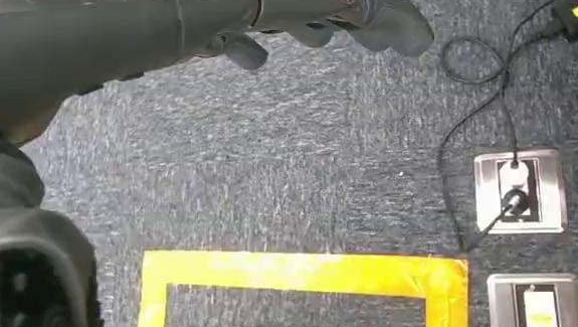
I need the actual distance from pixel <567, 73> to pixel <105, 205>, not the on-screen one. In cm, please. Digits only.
86.1

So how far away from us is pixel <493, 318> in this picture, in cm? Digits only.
55.8

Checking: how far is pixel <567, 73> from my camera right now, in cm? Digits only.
58.4

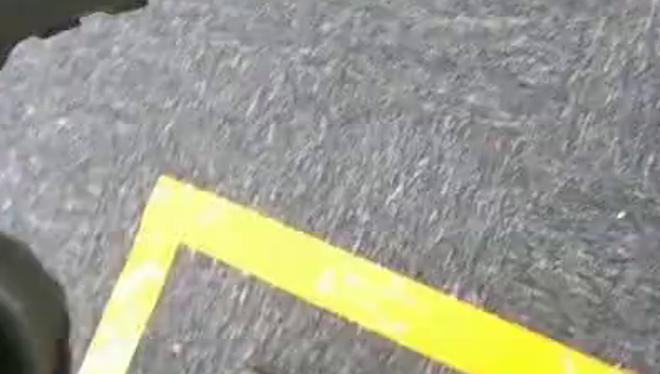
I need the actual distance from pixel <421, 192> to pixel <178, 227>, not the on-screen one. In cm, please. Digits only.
28.4

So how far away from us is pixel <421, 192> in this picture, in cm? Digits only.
69.4

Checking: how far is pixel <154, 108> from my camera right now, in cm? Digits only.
86.9

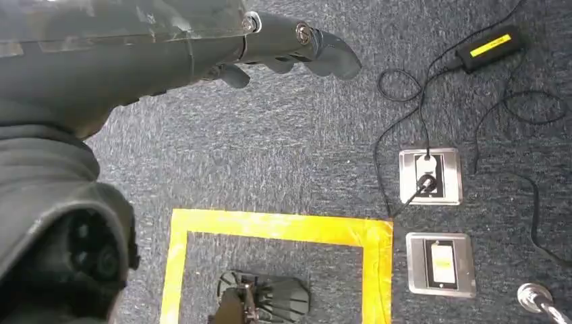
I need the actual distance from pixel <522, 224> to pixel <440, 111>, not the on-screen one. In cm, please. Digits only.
26.1

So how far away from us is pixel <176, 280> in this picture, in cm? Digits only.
77.0

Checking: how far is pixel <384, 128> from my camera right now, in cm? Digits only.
64.4

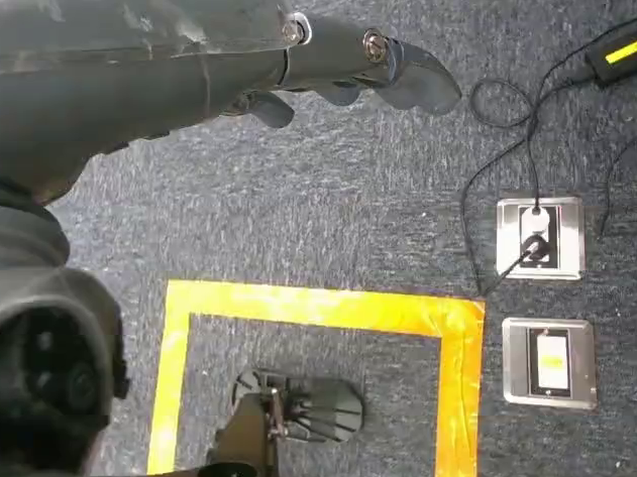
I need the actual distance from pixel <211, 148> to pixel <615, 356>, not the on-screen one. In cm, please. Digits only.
75.5

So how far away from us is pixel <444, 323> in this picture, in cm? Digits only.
62.8

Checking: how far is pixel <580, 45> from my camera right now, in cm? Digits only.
59.9

